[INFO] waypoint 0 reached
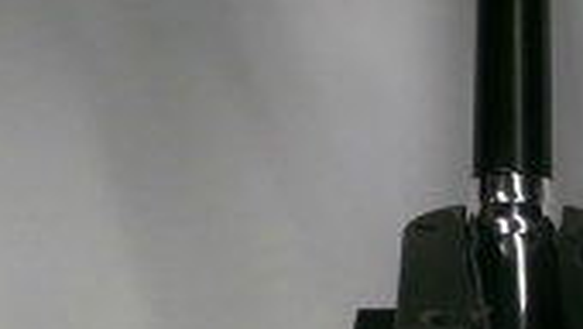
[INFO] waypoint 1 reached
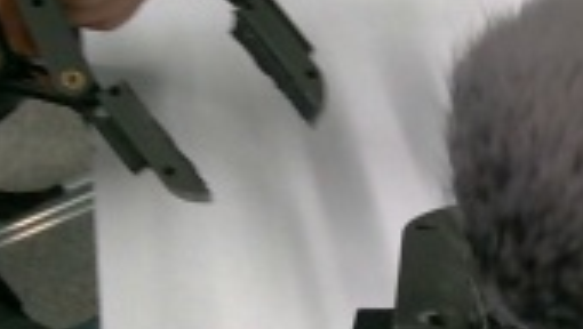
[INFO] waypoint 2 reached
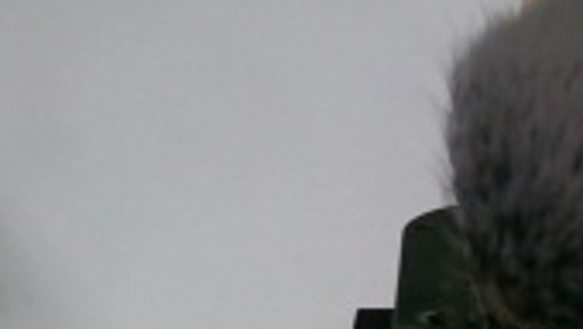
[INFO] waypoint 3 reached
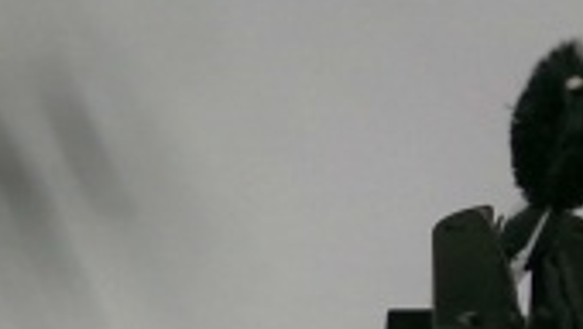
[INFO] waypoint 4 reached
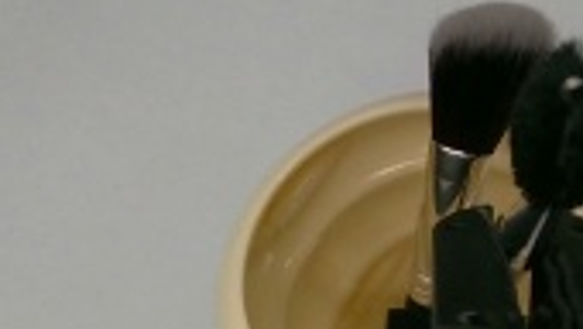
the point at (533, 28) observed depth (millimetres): 149
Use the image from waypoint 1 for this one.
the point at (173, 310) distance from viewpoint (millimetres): 310
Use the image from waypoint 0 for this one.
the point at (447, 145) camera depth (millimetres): 130
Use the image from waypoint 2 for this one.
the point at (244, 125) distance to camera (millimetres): 445
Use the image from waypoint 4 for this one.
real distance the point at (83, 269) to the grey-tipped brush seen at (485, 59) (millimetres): 231
